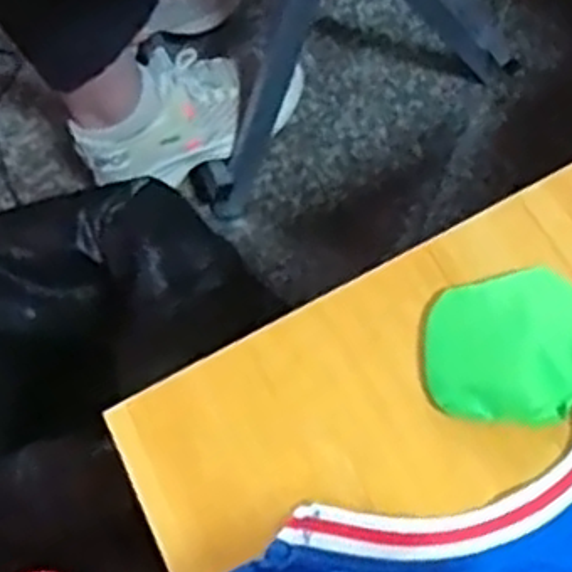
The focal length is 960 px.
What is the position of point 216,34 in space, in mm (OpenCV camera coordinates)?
(-82, -302, 1158)

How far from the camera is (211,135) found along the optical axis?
3.212ft

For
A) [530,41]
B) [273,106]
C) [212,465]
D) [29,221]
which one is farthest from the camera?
[530,41]

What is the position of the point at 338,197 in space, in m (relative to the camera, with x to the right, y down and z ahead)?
(0.061, -0.100, 1.087)

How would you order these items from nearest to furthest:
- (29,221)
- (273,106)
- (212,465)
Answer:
(212,465) → (29,221) → (273,106)

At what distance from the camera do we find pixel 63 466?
67.5 cm

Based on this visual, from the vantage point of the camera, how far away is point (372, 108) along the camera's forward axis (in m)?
1.093

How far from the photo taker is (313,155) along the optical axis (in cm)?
107.9

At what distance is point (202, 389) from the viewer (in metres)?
0.428

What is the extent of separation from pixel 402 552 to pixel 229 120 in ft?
2.174

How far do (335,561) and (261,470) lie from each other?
0.053 m

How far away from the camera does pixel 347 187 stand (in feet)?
3.556

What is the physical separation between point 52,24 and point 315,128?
0.324 meters

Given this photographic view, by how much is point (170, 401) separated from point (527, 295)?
6.25 inches

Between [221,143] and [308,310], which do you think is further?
[221,143]

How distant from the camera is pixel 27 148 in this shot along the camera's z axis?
1155 millimetres

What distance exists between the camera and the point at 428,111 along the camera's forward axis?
3.583ft

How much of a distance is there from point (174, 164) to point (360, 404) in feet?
2.035

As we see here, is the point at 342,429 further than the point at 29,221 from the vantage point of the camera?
No

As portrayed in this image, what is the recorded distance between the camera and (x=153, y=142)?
3.193ft

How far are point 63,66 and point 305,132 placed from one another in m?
0.294

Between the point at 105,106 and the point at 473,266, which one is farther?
the point at 105,106

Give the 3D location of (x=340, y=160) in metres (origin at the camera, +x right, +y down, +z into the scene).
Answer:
(0.062, -0.142, 1.080)
